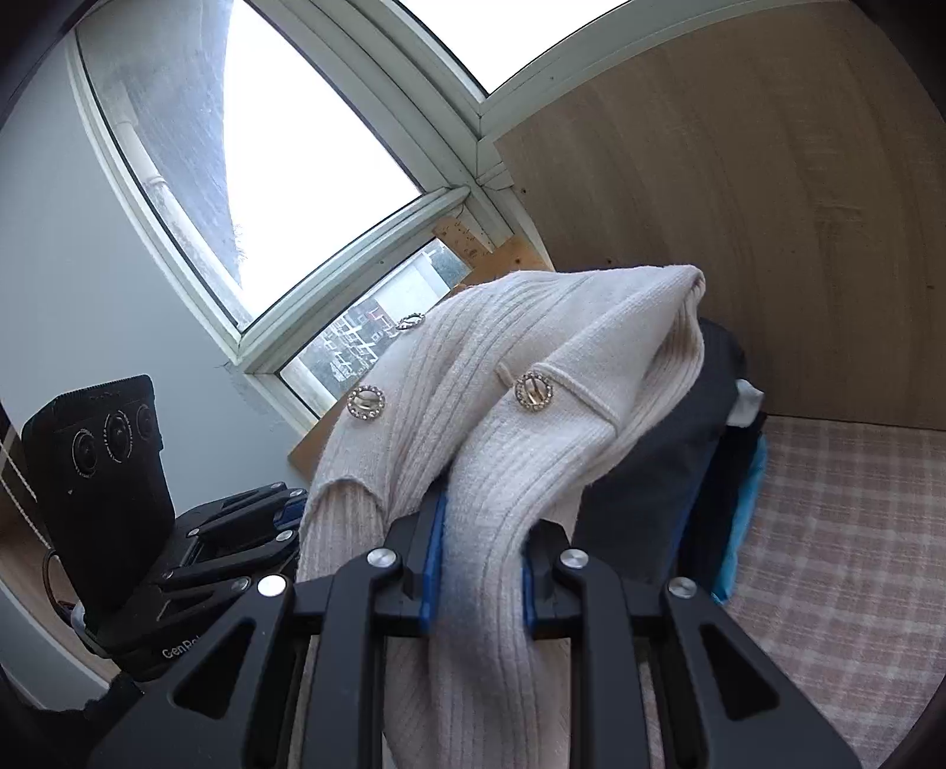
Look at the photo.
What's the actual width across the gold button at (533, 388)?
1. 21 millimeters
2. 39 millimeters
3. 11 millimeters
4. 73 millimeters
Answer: 3
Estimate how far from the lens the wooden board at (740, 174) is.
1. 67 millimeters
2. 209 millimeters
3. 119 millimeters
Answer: 2
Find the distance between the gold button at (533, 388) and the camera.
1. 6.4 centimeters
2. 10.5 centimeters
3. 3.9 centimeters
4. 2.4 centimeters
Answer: 2
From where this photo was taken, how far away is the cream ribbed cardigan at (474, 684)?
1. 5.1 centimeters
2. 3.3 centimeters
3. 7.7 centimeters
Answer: 3
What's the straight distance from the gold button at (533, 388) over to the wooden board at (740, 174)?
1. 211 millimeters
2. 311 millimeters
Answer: 2
